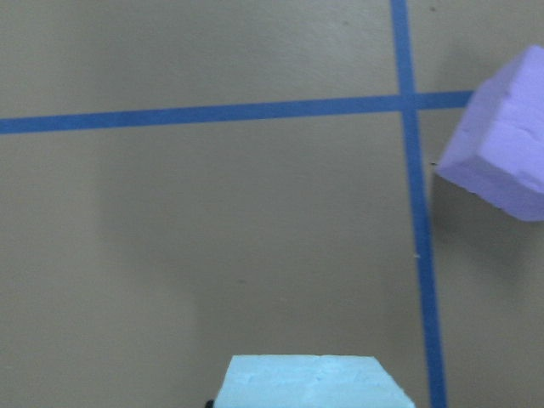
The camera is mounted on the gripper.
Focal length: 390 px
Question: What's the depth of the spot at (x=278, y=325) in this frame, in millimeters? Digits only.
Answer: 242

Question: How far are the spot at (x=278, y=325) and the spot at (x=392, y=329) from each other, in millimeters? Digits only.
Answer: 69

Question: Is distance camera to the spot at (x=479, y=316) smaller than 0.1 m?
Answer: No

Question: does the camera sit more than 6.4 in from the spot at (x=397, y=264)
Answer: Yes

